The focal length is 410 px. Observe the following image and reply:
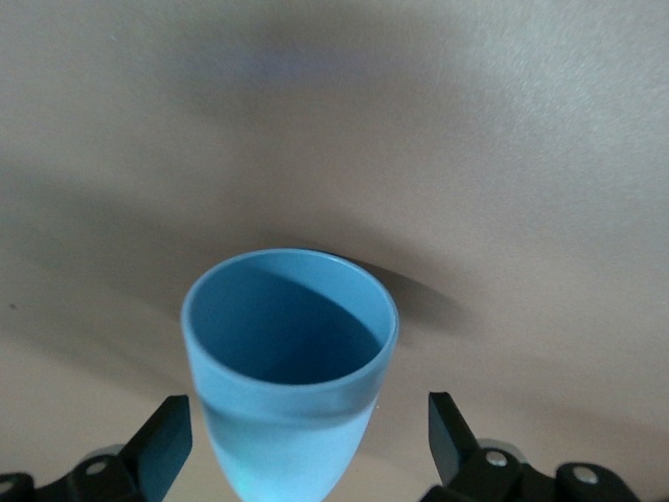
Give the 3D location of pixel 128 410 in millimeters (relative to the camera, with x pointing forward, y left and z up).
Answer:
(252, 131, -99)

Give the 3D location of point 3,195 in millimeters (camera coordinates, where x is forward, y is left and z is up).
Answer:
(195, 162, 28)

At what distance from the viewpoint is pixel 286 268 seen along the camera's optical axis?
0.592 ft

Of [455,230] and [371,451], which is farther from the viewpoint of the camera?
[371,451]

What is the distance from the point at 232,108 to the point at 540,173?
12.1cm

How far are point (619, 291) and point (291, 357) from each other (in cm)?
14.9

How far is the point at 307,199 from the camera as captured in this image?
0.171 meters

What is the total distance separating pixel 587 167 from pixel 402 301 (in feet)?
0.297

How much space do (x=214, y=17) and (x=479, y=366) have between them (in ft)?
0.614

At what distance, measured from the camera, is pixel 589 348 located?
181mm

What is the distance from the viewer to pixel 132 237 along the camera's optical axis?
7.62 inches

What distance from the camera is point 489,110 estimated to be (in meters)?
0.145

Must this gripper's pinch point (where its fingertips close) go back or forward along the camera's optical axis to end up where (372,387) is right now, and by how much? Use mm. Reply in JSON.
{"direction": "back", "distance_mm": 25}

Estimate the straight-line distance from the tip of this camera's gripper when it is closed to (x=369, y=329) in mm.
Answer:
39

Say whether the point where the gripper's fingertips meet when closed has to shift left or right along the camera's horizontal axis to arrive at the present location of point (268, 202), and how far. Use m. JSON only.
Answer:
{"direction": "left", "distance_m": 0.019}

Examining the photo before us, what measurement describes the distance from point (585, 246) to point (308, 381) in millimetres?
141

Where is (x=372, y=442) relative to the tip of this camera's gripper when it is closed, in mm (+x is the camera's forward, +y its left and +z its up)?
(66, -31, -49)

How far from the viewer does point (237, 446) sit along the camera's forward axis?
0.137 m

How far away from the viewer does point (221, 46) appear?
0.150m

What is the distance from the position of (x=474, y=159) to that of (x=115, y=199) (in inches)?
6.22

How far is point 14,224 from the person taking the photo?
201mm

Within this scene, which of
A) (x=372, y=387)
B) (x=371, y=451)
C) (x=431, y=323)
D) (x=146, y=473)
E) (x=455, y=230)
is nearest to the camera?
(x=146, y=473)

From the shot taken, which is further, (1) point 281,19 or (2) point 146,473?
(1) point 281,19

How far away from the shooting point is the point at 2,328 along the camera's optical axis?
237 mm

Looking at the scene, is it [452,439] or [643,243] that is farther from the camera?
[643,243]

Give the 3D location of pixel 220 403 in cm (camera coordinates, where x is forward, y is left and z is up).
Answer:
(13.0, 3.8, -4.8)

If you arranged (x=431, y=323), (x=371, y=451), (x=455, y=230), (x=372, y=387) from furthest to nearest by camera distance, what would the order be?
(x=371, y=451)
(x=431, y=323)
(x=455, y=230)
(x=372, y=387)
